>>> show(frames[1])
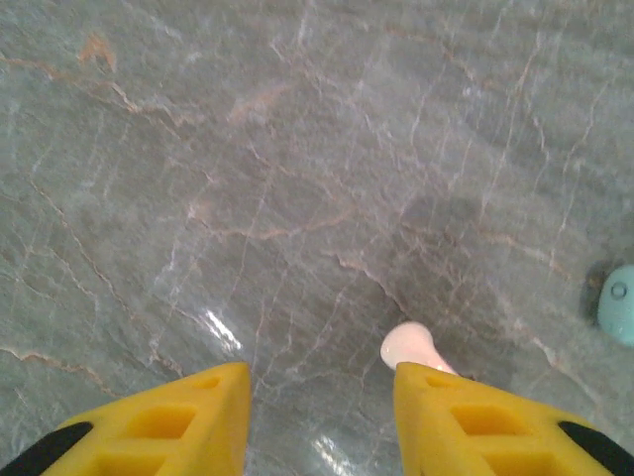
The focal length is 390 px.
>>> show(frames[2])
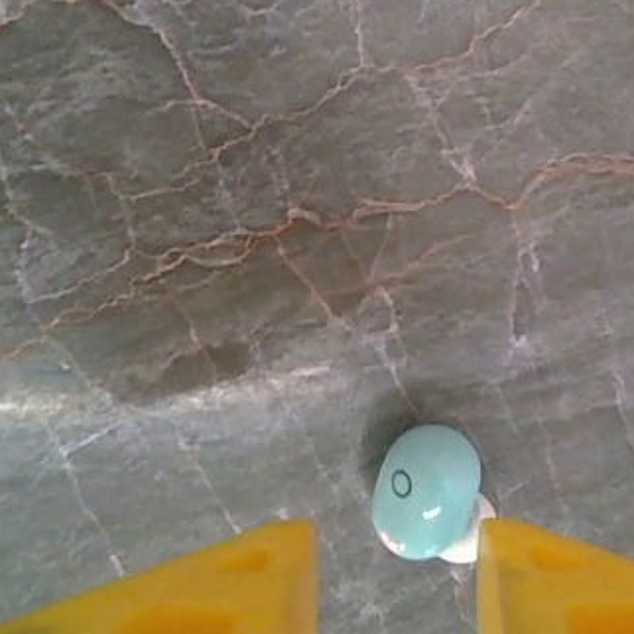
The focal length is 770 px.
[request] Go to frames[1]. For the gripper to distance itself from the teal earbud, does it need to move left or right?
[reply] Left
